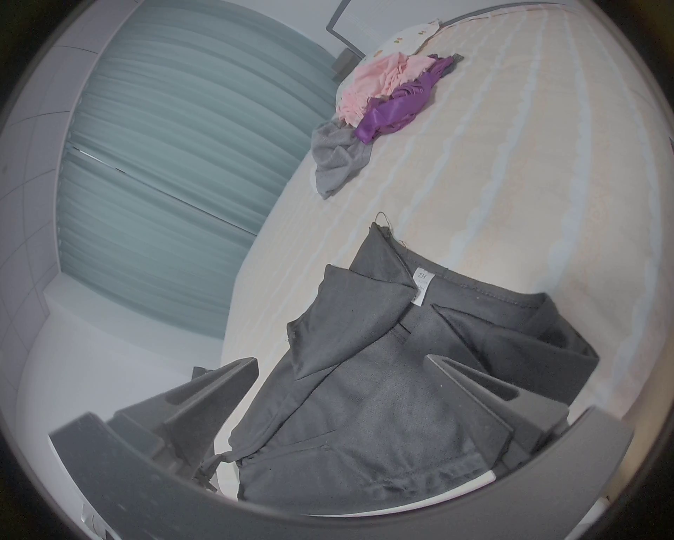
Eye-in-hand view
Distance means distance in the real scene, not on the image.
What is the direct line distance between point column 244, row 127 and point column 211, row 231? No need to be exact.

roughly 0.94 m

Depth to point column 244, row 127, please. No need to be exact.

roughly 1.10 m

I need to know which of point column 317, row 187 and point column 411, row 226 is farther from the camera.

point column 317, row 187

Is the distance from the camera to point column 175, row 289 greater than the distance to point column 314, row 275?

yep

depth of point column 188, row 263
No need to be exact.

roughly 1.54 m

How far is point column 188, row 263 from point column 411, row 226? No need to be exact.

roughly 2.09 m

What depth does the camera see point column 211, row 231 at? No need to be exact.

roughly 1.46 m

